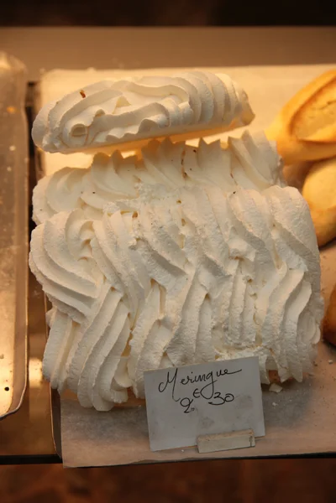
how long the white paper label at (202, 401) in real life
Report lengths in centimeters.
Roughly 6.5 cm at its longest.
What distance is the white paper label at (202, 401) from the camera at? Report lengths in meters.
Close to 0.598 m.
